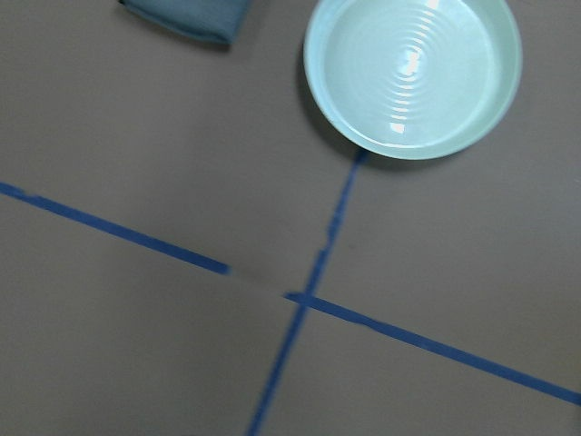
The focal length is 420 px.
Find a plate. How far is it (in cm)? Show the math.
Location: (414, 77)
Endpoints: (308, 79), (519, 79)
Size in pixels = 519 - 308 = 211 px
Physical size ≈ 18.4 cm
Distance from the camera = focal length * physical size / size in pixels = 420 * 18.4 / 211 = 36.6 cm
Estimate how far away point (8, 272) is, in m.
0.363
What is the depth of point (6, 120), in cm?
37.2
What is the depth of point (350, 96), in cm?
36.7
